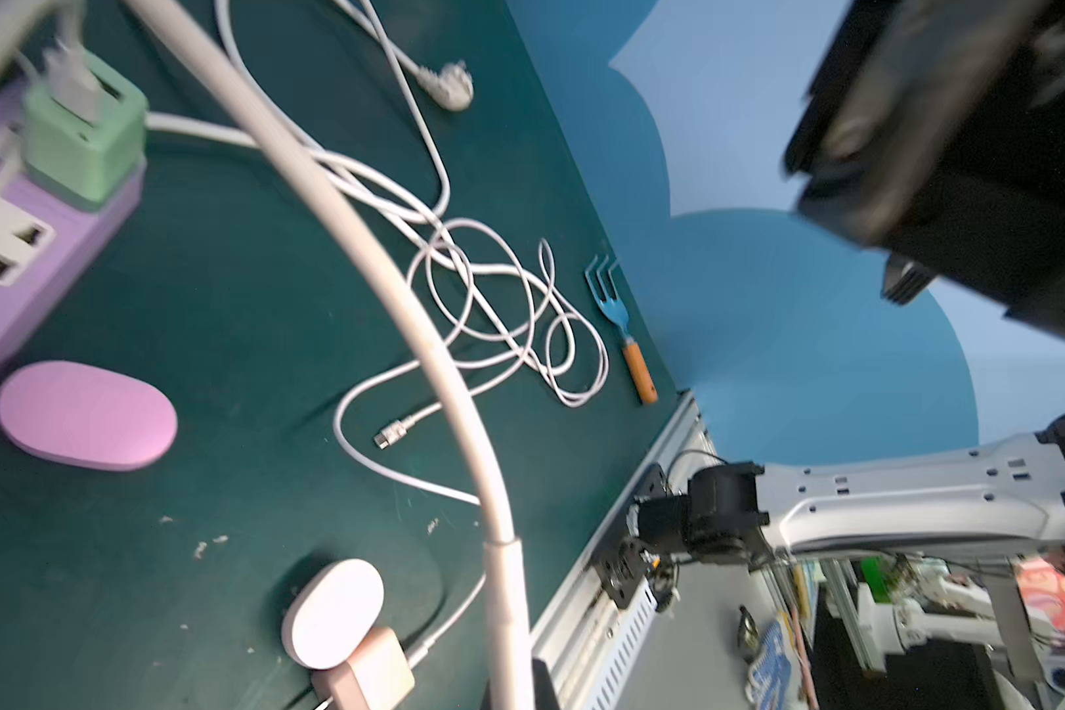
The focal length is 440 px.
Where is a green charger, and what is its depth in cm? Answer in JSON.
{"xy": [79, 155], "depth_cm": 17.4}
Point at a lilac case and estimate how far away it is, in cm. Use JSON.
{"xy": [79, 416], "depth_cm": 19.0}
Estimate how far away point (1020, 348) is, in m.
0.51
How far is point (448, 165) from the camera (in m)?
0.43
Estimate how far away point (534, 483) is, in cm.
42.0
